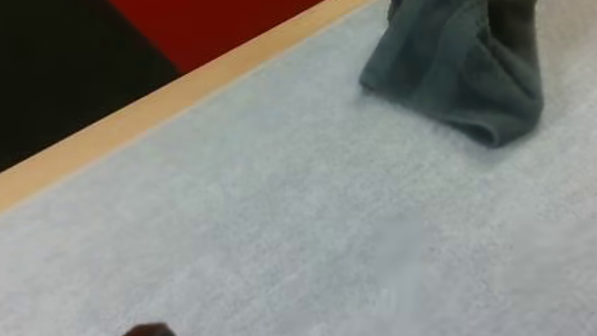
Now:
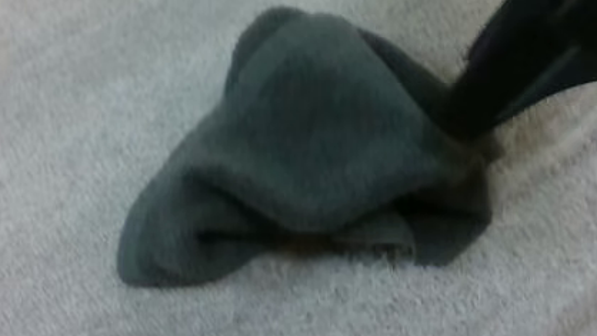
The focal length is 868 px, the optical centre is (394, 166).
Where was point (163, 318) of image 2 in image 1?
out of view
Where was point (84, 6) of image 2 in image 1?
[280, 255]
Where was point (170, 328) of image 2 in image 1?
out of view
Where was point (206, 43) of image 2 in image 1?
[389, 280]
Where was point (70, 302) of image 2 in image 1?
out of view
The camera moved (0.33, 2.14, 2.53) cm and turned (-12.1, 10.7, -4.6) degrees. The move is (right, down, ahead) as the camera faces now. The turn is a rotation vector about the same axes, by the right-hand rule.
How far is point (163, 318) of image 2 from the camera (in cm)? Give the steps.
In image 1: out of view, so can't triangulate
Depth by eye ~ 36.5 cm
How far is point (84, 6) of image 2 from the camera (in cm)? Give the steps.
In image 1: (280, 255)
Lens distortion: small
Corrected for the turn = (280, 255) rotated by (12.1, -10.7, 4.6) degrees = (108, 54)
Parallax in y = 54 - 6 = 48 px
Pixels from centre = 54 - 166 = -112 px
Depth = (focal length * move down - pixels from centre * move ahead) / parallax = (868 * 2.14 - (-112) * 2.53) / 48 = (1857.52 - (-283.36)) / 48 = 2140.88 / 48 = 44.6 cm
